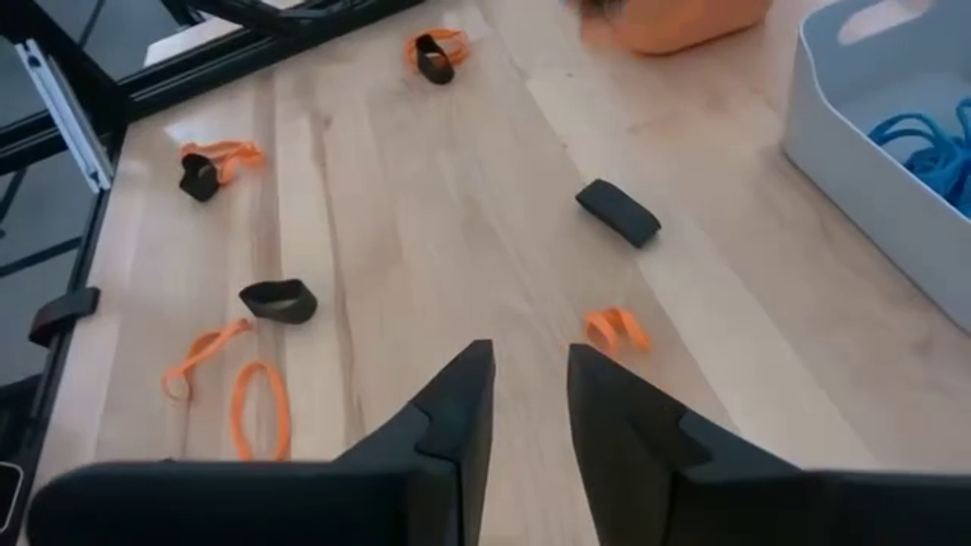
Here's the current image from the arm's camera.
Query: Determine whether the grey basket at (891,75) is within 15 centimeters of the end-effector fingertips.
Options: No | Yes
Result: No
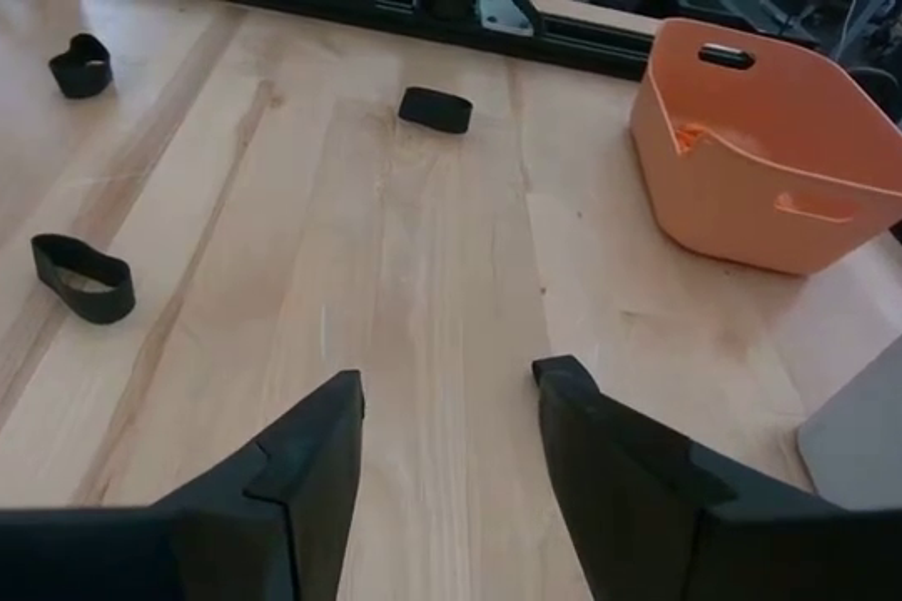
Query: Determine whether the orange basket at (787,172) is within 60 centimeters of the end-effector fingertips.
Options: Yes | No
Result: Yes
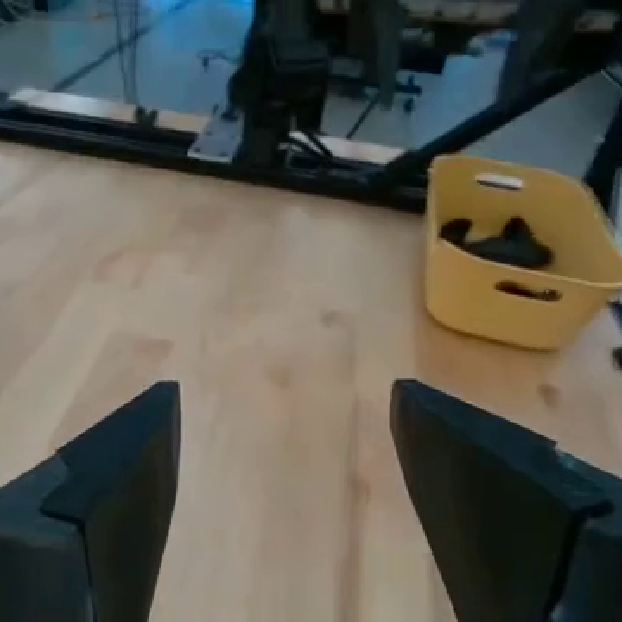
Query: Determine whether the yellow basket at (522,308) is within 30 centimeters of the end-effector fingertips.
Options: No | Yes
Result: No
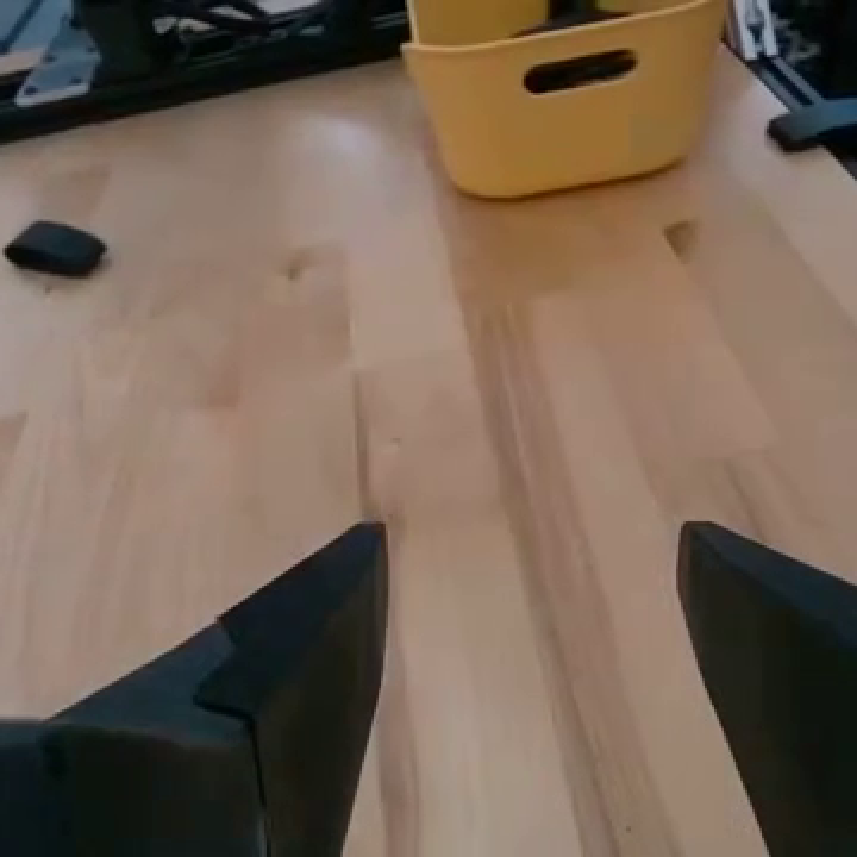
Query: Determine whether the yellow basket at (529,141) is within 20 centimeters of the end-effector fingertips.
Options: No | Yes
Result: No
